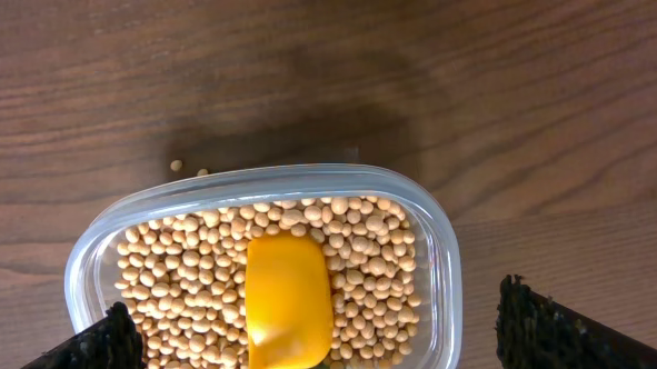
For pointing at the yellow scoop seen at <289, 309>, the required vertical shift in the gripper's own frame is down.
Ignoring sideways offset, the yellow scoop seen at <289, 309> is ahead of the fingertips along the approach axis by 0.05 meters.
